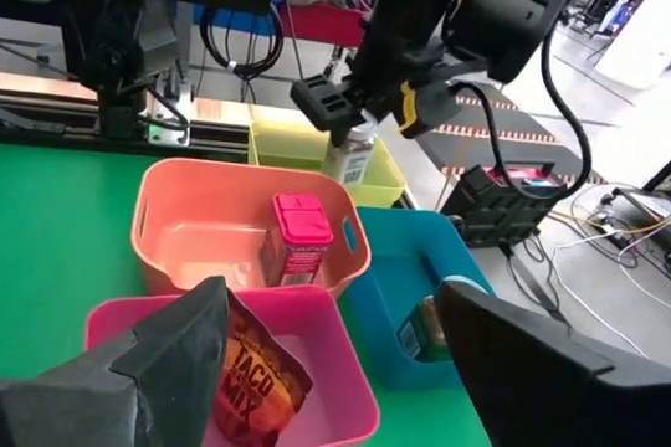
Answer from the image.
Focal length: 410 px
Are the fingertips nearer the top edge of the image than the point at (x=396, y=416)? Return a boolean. True.
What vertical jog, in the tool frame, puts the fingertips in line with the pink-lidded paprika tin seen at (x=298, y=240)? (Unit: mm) Shift 82 mm down.
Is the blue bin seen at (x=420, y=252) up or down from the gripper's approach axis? It's down.
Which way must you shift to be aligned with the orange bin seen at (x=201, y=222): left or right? Easy: left.
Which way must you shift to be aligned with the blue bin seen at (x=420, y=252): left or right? Easy: right.
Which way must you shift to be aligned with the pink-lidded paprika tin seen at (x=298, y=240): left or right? Easy: left.
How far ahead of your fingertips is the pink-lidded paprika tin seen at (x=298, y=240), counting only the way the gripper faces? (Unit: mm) Close to 235 mm.
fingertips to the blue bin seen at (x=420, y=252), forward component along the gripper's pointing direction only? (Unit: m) The blue bin seen at (x=420, y=252): 0.363 m.
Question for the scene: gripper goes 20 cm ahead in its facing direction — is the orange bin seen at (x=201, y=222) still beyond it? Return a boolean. true
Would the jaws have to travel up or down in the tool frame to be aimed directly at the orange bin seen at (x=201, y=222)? The gripper should go down.
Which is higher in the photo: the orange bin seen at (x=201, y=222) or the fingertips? The orange bin seen at (x=201, y=222) is higher in the photo.
